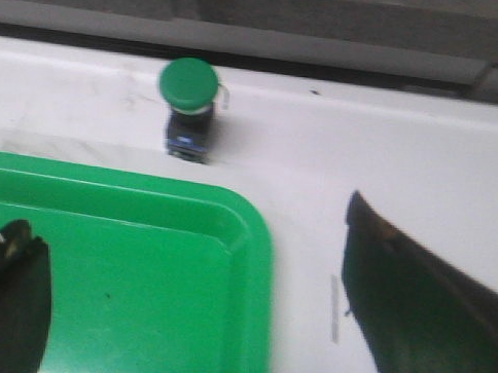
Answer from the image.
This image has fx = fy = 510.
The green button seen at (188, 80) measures 3 centimeters across.
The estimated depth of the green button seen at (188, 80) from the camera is 31 centimeters.
